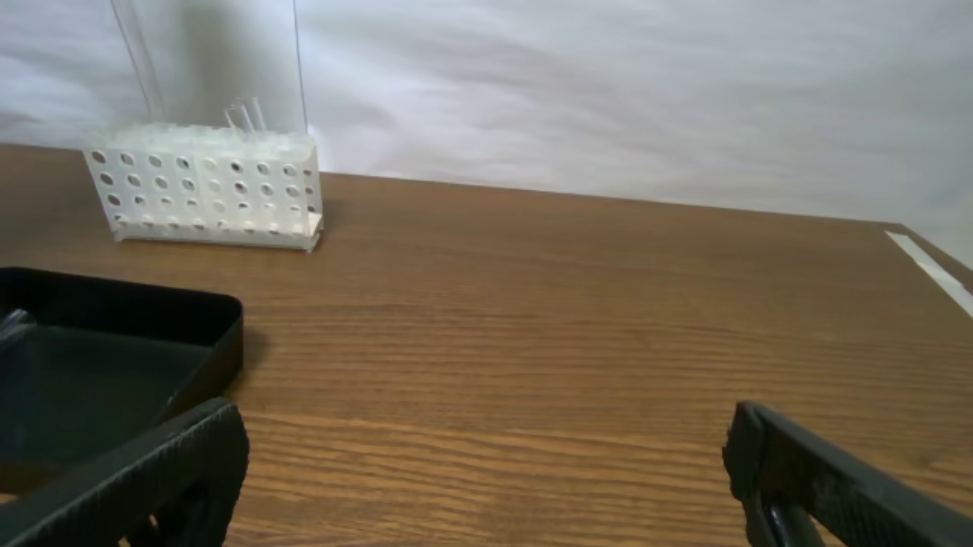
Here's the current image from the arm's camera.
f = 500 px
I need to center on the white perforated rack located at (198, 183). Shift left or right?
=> left
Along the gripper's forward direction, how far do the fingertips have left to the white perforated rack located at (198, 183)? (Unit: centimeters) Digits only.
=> 34.2
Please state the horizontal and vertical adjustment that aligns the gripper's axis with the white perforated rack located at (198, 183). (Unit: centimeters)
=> left by 25.6; down by 5.8
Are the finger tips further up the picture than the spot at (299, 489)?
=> yes
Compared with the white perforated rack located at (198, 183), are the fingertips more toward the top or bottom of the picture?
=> bottom
